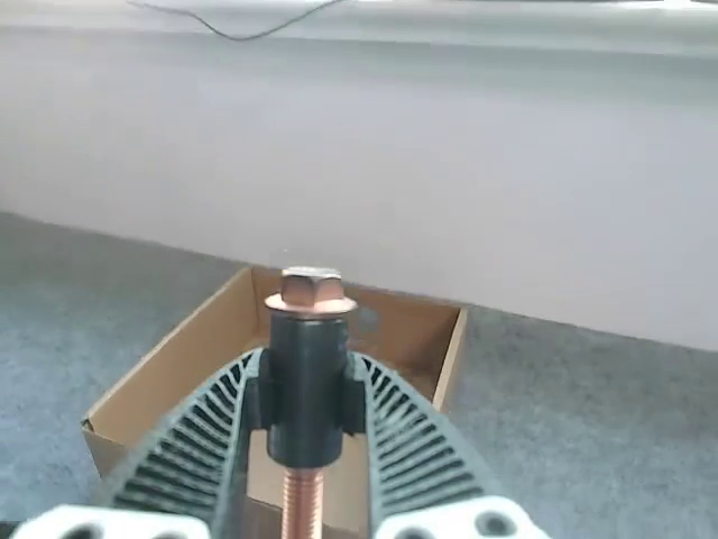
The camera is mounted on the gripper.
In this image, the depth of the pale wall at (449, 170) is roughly 43 cm.
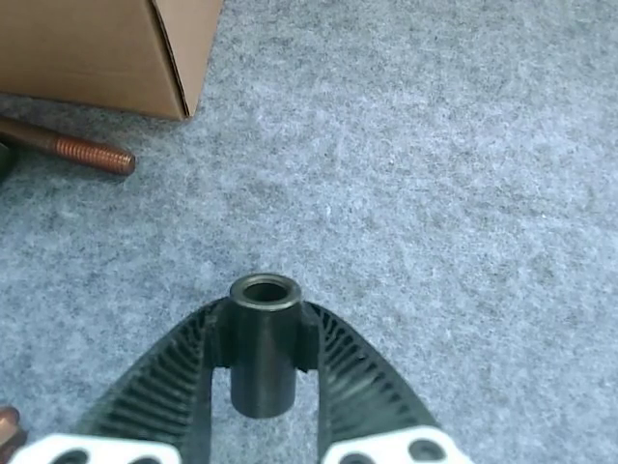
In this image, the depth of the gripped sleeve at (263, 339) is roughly 11 cm.
